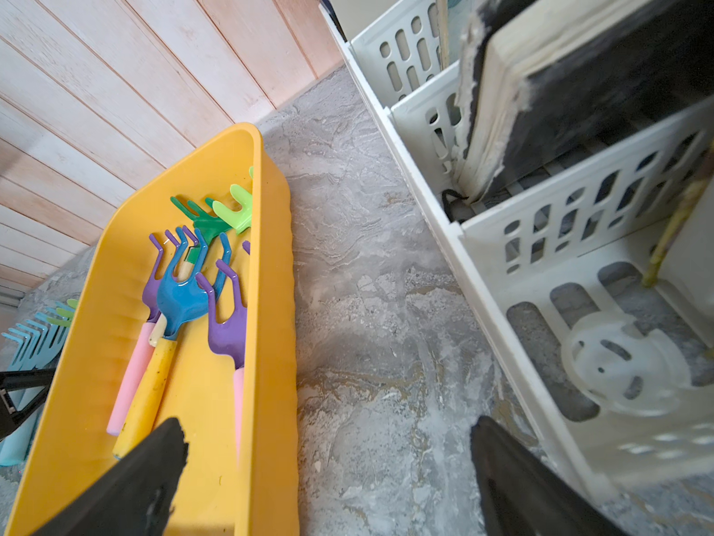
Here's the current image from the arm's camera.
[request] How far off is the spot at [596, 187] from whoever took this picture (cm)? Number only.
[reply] 12.7
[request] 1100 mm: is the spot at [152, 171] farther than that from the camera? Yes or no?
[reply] No.
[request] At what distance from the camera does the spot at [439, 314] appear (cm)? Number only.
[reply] 20.6
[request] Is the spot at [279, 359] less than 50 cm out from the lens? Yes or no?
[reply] Yes.
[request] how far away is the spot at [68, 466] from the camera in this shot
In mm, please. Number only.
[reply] 242
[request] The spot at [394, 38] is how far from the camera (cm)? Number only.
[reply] 21.3
